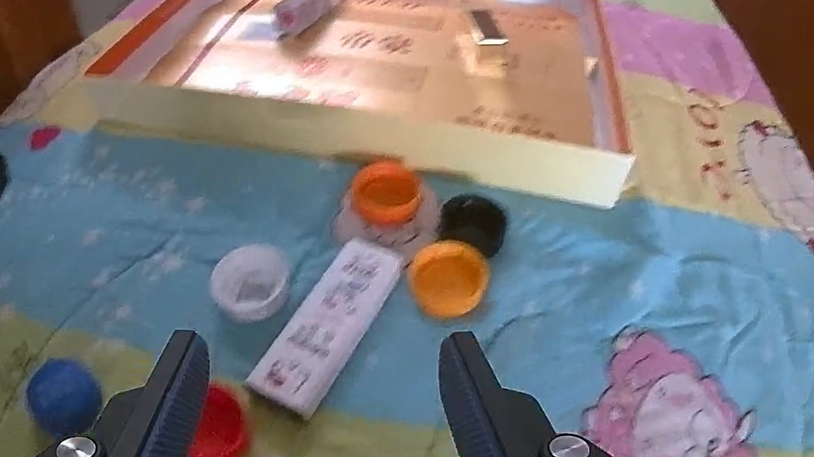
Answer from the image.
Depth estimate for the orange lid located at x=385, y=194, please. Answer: Around 25.1 centimeters.
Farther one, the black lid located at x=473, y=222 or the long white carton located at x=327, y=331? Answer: Looks like the black lid.
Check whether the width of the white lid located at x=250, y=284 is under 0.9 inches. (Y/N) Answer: N.
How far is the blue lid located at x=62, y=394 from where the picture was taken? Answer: It's about 17.7 centimeters away.
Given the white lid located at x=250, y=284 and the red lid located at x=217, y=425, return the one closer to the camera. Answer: The red lid.
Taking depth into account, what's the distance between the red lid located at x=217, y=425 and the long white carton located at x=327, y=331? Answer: Looks like 5.3 centimeters.
